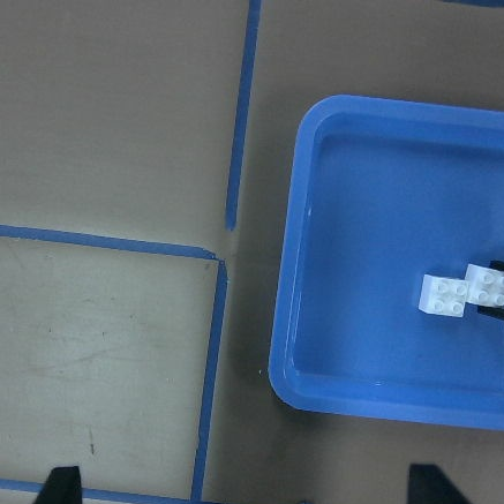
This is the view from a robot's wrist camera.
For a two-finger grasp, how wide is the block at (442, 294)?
3.7 cm
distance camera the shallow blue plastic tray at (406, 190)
47.0 cm
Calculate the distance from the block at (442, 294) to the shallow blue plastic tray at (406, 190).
9.6 cm
